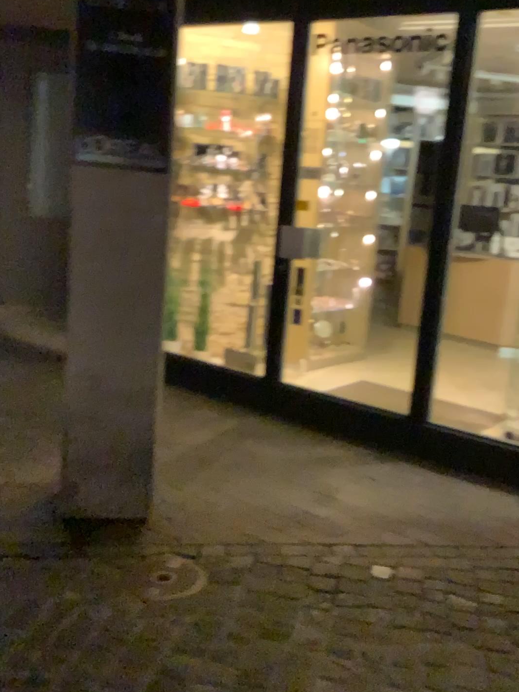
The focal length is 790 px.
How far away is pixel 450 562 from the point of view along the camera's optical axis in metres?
2.91

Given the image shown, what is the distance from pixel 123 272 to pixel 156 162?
0.42 metres

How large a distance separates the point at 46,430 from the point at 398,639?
221 centimetres

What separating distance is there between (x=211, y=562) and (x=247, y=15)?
3051 millimetres

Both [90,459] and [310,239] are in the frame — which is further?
[310,239]

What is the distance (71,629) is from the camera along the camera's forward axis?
236 centimetres

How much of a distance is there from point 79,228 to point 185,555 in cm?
125

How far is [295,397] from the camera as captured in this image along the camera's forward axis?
4.53m

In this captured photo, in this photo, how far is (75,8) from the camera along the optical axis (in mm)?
2779

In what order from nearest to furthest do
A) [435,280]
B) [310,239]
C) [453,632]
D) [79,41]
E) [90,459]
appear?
[453,632], [79,41], [90,459], [435,280], [310,239]

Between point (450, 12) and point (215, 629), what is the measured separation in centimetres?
301

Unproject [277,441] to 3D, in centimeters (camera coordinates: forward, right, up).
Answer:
(408, 9, -50)

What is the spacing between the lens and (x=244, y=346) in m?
4.99

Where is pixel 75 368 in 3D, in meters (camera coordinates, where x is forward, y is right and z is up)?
(3.03, -0.70, -0.08)

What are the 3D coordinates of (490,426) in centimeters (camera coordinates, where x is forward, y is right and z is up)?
(405, 120, -42)

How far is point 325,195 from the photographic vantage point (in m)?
4.39

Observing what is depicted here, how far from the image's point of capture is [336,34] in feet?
13.7

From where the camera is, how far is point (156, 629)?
2.38 metres

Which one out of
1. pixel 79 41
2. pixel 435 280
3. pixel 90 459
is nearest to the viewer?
pixel 79 41

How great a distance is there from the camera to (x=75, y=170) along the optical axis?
2879 millimetres

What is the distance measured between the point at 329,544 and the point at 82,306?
4.24 feet

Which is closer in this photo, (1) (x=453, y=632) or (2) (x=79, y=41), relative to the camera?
(1) (x=453, y=632)
